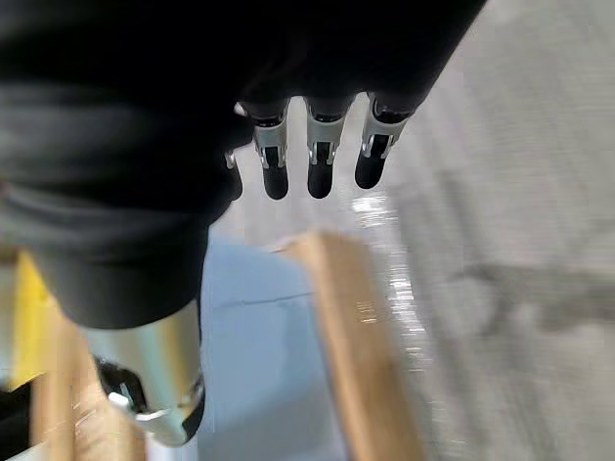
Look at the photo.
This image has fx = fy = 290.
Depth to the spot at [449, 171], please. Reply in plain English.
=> That's 581 mm.
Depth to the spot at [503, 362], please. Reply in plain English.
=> That's 490 mm.
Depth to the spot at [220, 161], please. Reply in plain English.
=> That's 71 mm.
